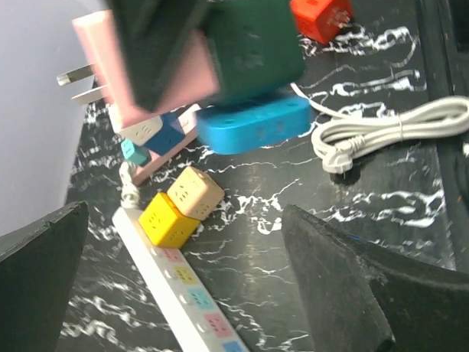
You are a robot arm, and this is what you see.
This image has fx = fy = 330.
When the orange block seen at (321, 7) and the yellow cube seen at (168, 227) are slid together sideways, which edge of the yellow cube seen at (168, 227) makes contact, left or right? right
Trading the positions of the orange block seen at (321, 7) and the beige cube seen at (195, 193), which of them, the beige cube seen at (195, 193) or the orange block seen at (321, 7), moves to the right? the beige cube
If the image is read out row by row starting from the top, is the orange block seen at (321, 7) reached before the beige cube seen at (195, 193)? yes
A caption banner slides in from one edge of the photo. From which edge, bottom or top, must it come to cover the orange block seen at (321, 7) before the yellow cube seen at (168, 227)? top
